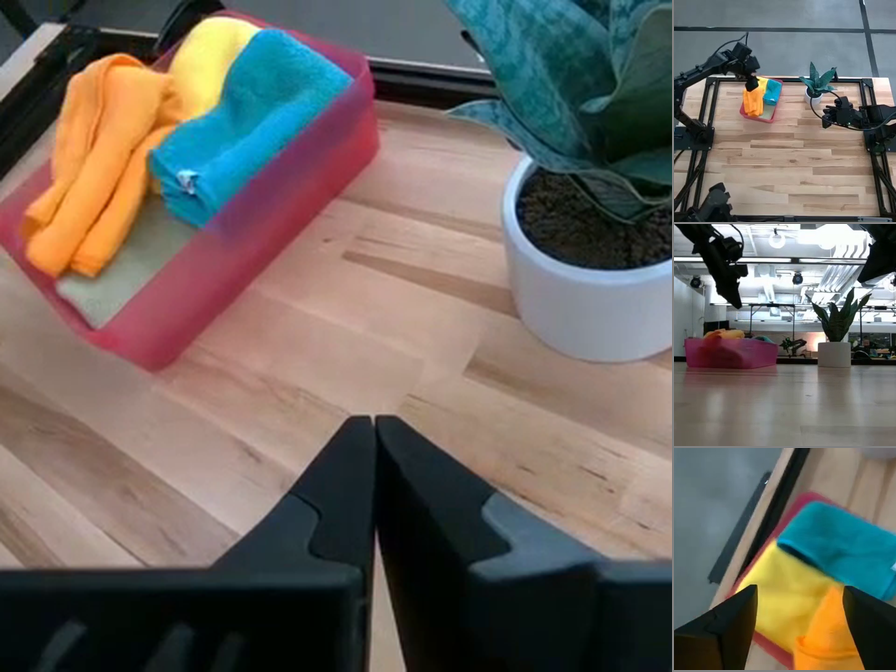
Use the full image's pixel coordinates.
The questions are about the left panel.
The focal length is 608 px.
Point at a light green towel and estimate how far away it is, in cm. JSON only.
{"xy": [128, 271], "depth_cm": 40.7}
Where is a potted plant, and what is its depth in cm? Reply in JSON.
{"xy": [624, 222], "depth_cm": 27.1}
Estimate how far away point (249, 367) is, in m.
0.386
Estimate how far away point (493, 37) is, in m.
0.217
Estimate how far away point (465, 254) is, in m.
0.373
